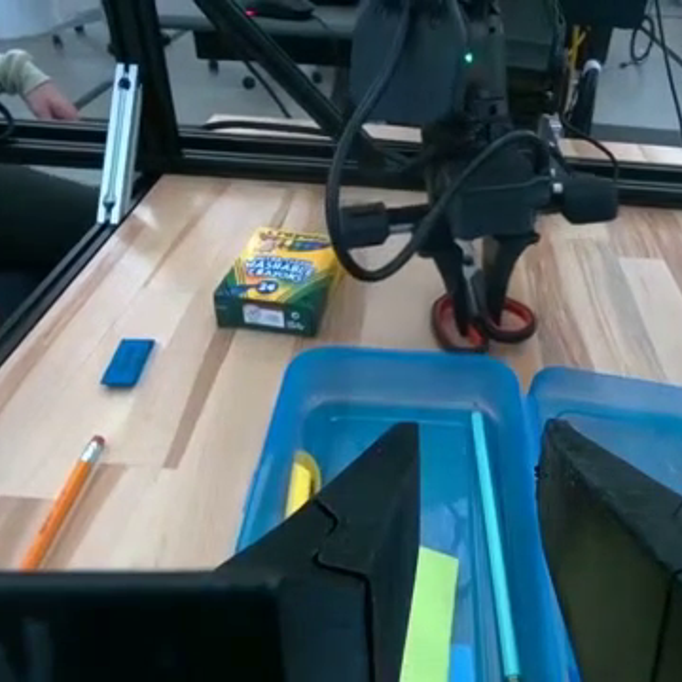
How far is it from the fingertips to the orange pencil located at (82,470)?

30.6cm.

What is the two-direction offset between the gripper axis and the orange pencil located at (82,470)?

20.0cm to the left, 12.9cm down.

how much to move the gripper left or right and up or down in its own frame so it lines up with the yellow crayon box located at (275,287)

11.7cm to the left, 6.2cm down.

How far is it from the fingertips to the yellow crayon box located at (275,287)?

35.4cm.

